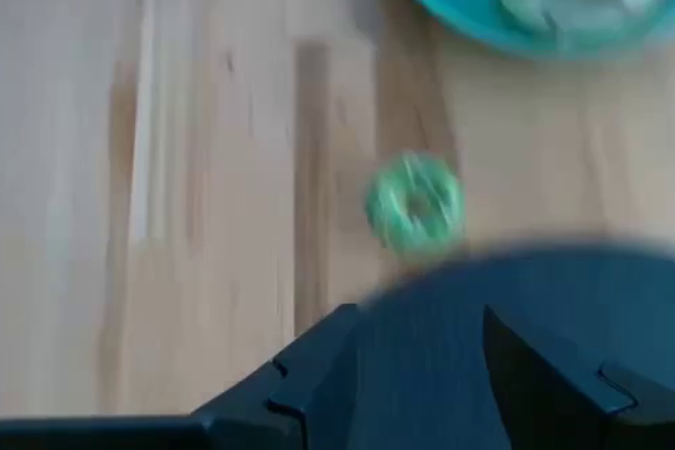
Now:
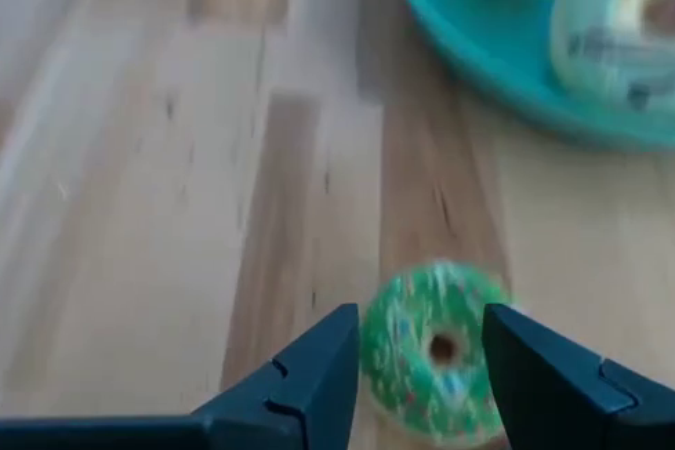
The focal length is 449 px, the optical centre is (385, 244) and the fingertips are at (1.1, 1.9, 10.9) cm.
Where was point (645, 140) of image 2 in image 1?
[561, 58]
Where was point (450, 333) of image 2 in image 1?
[417, 197]
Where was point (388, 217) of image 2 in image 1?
[380, 127]
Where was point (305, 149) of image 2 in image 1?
[323, 85]
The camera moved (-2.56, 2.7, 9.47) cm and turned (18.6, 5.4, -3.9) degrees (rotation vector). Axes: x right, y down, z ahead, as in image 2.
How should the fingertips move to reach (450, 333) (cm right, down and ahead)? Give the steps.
In image 1: (417, 197)
Lens distortion: small
With the camera's turn undone = (417, 197) rotated by (-18.6, -5.4, 3.9) degrees = (373, 345)
Shift in x = 373 - 450 = -77 px
Pixels from centre = 373 - 385 = -12 px
Depth = (focal length * move right - pixels from centre * move ahead) / shift = (449 * (-2.56) - (-12) * 9.47) / (-77) = (-1149.44 - (-113.64)) / (-77) = -1035.8 / (-77) = 13.5 cm
Right of the camera = (x - centre x) * depth / focal length = (450 - 385) * 13.5 / 449 = 2.0 cm
Down from the camera = (y - centre y) * depth / focal length = (333 - 244) * 13.5 / 449 = 2.7 cm
Offset = (right, down, depth) - fingertips = (2.0, 2.7, 13.5) - (1.1, 1.9, 10.9) = (0.9, 0.8, 2.6) cm
Would the fingertips close on that exact spot? no
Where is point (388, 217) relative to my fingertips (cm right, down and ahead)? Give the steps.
In image 1: (380, 127)
Lens distortion: small
With the camera's turn undone = (380, 127) rotated by (-18.6, -5.4, 3.9) degrees = (341, 274)
Shift in y = 274 - 217 = 57 px
Pixels from centre = 274 - 244 = 30 px
Depth = (focal length * move down - pixels from centre * move ahead) / shift = (449 * 2.7 - 30 * 9.47) / 57 = (1212.3 - 284.1) / 57 = 928.2 / 57 = 16.3 cm
Right of the camera = (x - centre x) * depth / focal length = (388 - 385) * 16.3 / 449 = 0.1 cm
Down from the camera = (y - centre y) * depth / focal length = (217 - 244) * 16.3 / 449 = -1.0 cm
Offset = (right, down, depth) - fingertips = (0.1, -1.0, 16.3) - (1.1, 1.9, 10.9) = (-1.0, -2.9, 5.4) cm
Would the fingertips close on that exact spot? no
